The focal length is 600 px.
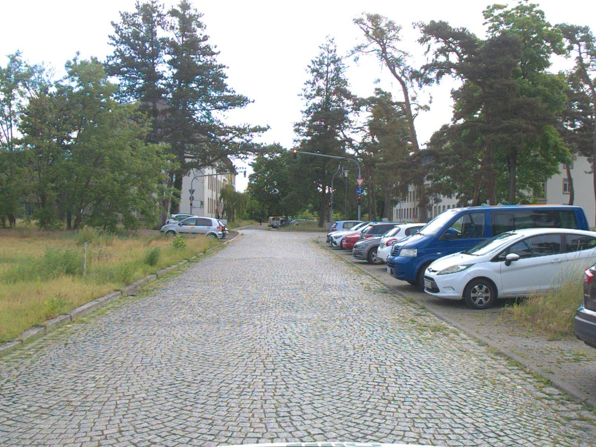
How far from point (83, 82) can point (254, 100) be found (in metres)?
26.3

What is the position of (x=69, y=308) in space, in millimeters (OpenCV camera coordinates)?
(-3711, 1314, 9803)

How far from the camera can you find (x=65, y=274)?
1324 cm

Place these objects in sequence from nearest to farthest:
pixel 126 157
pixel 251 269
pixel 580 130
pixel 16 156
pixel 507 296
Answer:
1. pixel 507 296
2. pixel 251 269
3. pixel 16 156
4. pixel 126 157
5. pixel 580 130

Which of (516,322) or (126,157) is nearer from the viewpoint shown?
(516,322)

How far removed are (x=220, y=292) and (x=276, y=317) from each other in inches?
130

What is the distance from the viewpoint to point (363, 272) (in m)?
18.9

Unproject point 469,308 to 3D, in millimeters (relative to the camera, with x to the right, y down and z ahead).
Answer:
(3273, 1546, 11486)

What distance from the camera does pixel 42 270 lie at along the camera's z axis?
1275 centimetres

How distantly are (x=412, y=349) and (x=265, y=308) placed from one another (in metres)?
3.56

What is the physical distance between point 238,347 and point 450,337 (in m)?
3.25

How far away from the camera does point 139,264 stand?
55.0 feet

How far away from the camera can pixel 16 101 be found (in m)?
36.7

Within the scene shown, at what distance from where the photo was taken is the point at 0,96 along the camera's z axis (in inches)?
1396

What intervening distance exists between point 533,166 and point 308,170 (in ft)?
115

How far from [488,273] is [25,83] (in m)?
30.2

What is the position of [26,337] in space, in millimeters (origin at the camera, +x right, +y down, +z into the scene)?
(-3513, 1402, 7818)

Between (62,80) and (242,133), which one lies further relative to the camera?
(242,133)

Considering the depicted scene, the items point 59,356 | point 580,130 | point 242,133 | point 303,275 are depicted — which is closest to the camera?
point 59,356

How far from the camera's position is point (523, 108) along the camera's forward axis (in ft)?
124

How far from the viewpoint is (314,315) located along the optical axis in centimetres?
1009

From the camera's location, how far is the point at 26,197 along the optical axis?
110ft

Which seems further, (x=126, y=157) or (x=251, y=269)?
(x=126, y=157)
